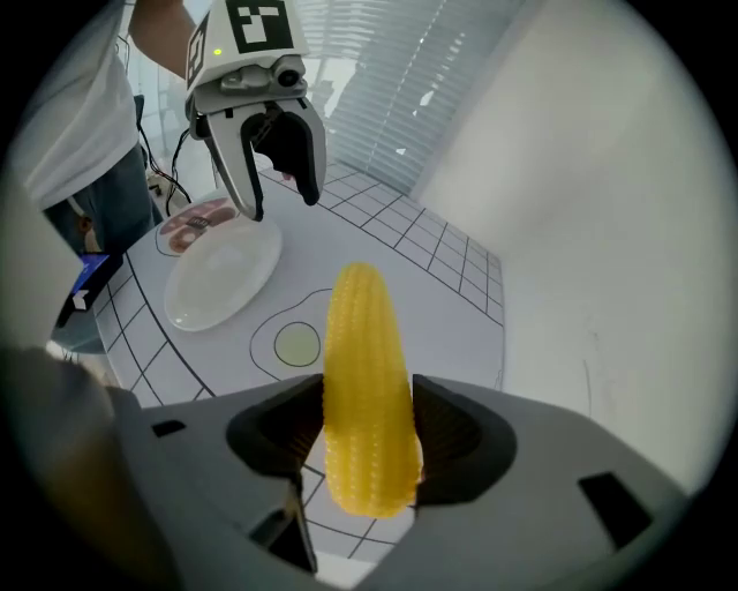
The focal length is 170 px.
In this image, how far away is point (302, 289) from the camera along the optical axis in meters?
0.202

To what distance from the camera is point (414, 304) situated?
0.241m

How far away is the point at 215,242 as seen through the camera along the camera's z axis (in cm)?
18.2

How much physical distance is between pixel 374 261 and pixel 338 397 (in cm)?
20.8

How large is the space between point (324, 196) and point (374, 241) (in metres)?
0.143

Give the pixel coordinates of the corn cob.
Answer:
(360, 329)

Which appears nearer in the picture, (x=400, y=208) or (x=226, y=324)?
(x=226, y=324)

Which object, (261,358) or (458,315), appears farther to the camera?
(458,315)

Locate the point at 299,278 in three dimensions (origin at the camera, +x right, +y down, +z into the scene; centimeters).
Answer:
(-8.7, -1.8, 20.7)

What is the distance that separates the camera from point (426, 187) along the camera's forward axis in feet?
1.249

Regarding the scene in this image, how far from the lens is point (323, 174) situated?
6.35 inches

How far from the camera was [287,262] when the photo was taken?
213 mm

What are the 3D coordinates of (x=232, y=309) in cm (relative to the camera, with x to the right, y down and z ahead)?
(-13.8, 1.7, 14.9)

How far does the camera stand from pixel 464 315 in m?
0.259

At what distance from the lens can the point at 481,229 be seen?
384 millimetres

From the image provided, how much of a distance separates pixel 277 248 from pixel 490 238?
47.7 cm

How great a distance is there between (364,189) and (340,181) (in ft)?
0.194
